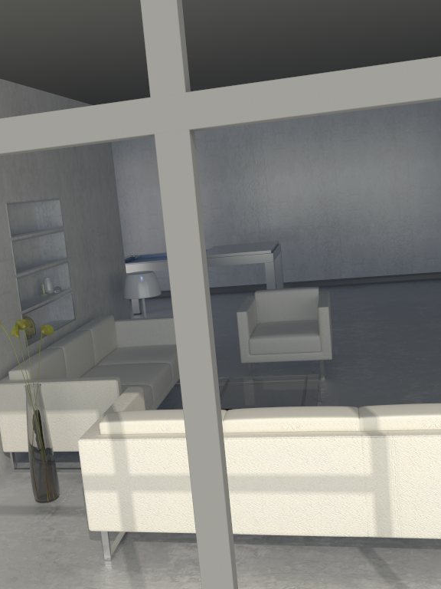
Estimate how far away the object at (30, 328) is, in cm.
494.4
